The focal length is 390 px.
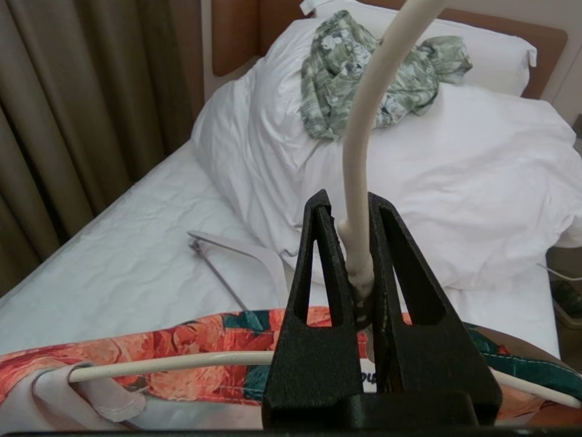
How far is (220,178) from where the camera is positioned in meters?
1.12

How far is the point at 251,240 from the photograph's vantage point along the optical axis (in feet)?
3.40

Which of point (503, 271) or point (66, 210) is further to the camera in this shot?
point (66, 210)

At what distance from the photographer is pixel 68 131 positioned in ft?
4.93

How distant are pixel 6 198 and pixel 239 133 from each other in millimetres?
905

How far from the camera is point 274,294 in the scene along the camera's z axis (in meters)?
0.92

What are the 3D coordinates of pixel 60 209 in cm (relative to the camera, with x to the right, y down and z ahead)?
(-86.5, -3.5, 154.0)

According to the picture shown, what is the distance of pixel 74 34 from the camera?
147.1cm

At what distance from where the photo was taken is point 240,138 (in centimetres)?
107.7

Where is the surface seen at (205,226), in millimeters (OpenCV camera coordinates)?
(-225, 22, 1073)

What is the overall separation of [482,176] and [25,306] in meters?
1.04

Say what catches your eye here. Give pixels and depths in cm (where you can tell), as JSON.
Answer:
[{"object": "pillows", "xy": [417, 158], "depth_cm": 85.0}, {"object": "thicker grey-white hanger", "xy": [235, 249]}, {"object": "cream wire hanger", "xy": [357, 152]}]

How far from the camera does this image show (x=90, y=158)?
1621 mm

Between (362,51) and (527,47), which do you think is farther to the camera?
(527,47)

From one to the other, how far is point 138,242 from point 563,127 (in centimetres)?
116.9

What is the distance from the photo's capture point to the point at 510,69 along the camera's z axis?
1.13 metres

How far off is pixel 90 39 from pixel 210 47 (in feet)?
1.81
